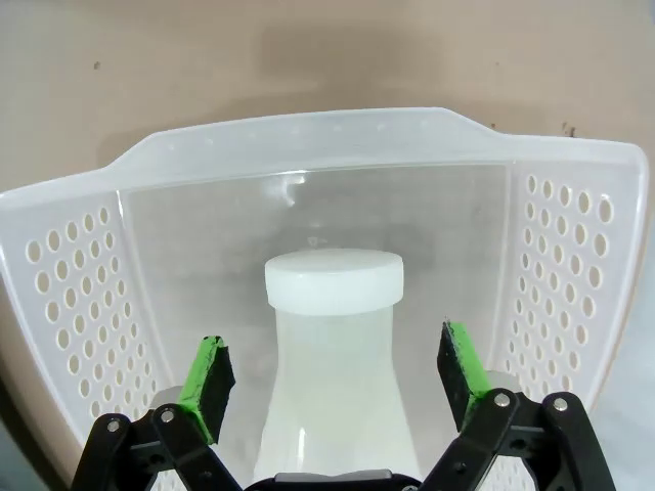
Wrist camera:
the surface at <479, 207> camera distance (centimeters) = 16.2
the surface at <408, 246> camera distance (centimeters) = 16.8
the surface at <615, 212> camera distance (centimeters) = 9.6
the surface at <72, 405> camera distance (centimeters) = 11.5
the surface at <636, 336> camera distance (centimeters) = 19.4
